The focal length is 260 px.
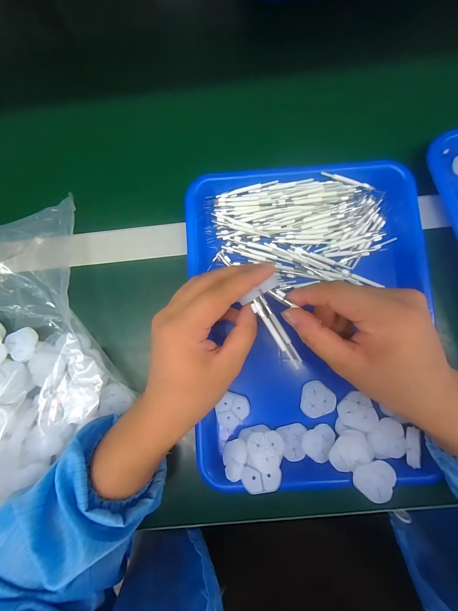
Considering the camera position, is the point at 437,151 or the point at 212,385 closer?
the point at 212,385

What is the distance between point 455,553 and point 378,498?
126 millimetres

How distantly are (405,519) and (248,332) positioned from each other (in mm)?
310

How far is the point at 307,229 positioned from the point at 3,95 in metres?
0.91

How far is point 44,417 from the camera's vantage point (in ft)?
0.84

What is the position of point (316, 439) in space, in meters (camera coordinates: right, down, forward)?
(0.090, 0.137, 0.265)

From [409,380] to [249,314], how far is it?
0.396 ft

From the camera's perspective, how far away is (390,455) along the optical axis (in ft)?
0.84

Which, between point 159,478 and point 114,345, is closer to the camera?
point 159,478

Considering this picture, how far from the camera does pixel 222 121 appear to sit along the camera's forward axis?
723 mm

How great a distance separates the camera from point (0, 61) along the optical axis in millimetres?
650

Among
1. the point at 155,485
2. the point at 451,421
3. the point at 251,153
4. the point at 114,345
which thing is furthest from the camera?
the point at 251,153

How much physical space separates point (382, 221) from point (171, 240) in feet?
0.81

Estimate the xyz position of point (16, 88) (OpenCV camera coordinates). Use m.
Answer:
(-0.576, -0.587, 0.697)

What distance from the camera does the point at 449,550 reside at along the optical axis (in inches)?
10.73

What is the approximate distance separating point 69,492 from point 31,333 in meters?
0.17

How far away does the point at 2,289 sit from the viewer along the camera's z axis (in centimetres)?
30.7

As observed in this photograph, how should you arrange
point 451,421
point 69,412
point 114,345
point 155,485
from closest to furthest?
point 451,421
point 155,485
point 69,412
point 114,345

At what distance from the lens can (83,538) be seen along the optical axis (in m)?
0.19

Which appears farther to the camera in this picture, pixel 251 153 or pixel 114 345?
pixel 251 153

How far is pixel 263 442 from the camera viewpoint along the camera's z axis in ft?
0.85

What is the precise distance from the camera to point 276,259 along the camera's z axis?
11.59 inches

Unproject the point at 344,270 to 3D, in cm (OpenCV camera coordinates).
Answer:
(13.0, -4.0, 28.9)
